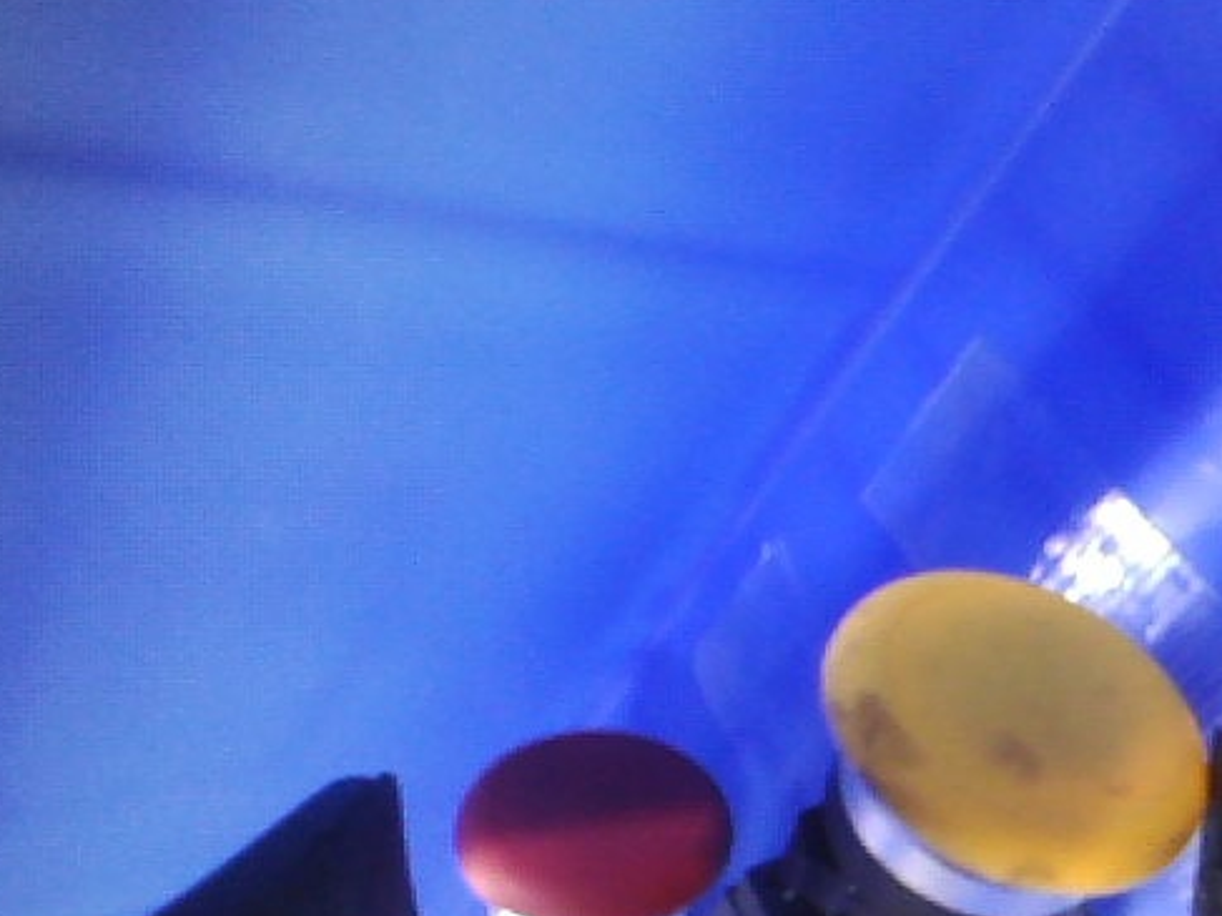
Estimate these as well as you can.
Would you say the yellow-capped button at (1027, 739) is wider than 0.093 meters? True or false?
false

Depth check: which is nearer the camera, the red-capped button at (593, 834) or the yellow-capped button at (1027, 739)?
The yellow-capped button is nearer the lens.

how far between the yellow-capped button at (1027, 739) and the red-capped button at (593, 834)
Just about 2.9 inches.

